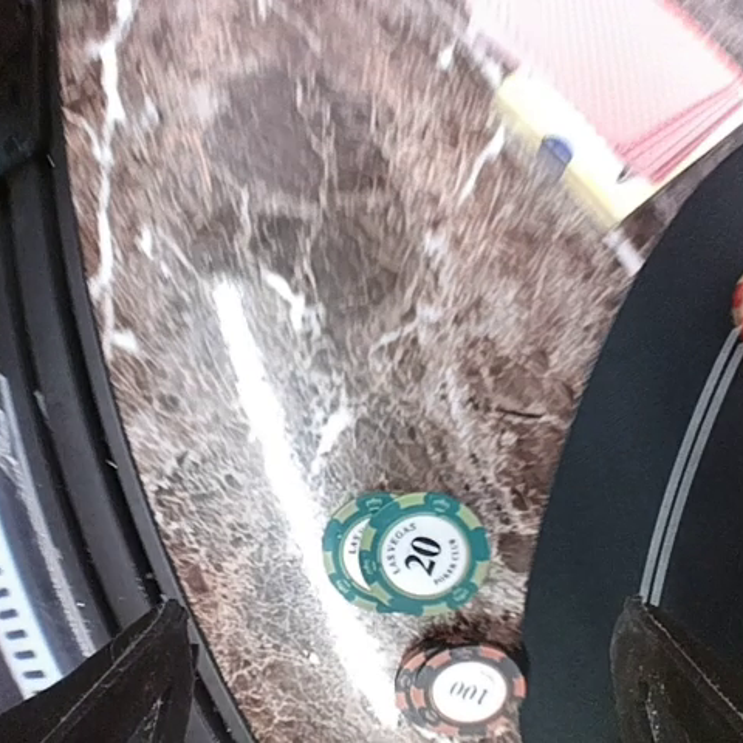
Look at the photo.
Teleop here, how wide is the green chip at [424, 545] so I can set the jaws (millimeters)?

39 mm

